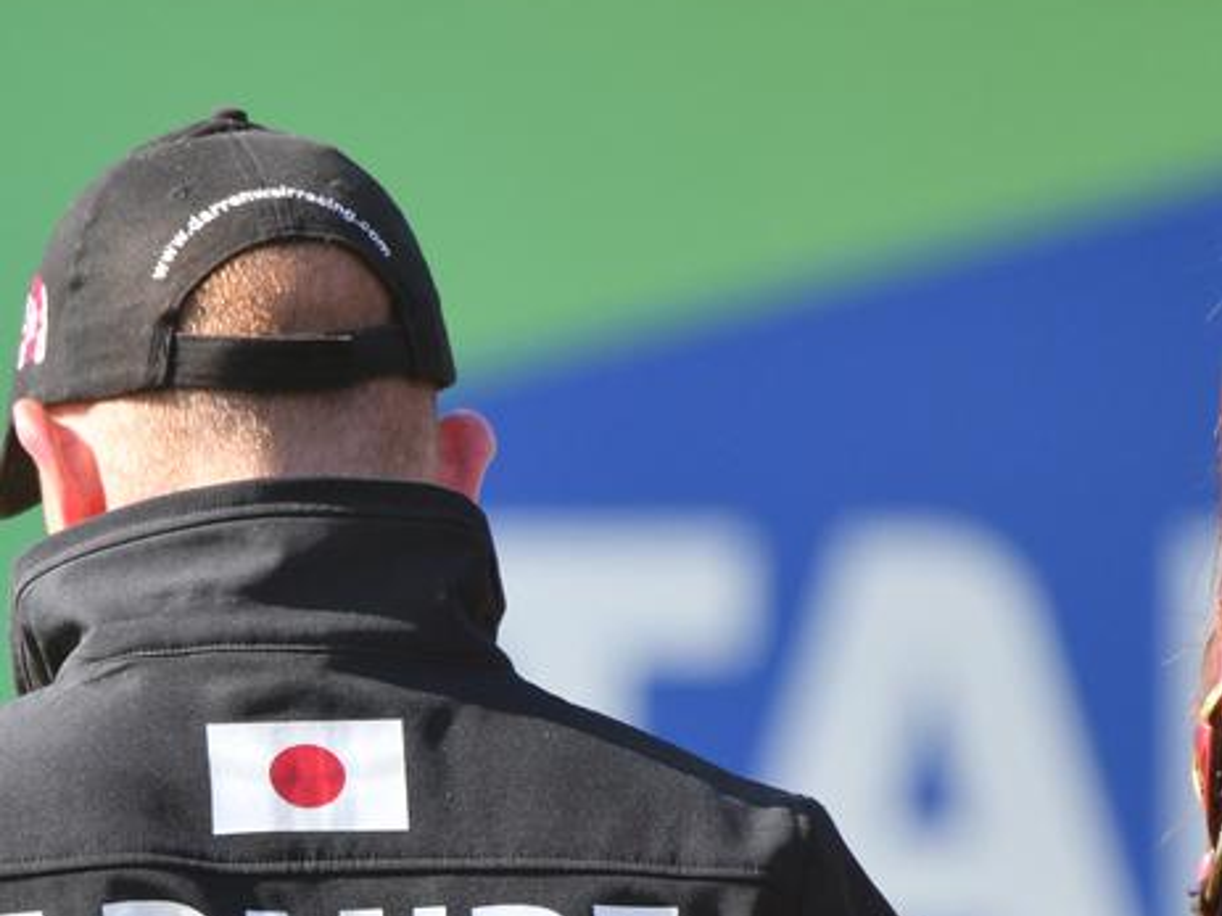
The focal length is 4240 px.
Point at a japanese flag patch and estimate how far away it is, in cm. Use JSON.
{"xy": [307, 777], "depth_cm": 168.5}
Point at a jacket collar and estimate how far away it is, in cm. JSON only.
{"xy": [262, 579], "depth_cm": 169.7}
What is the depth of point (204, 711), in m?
1.688
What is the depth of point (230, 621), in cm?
169.9
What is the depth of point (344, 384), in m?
1.717
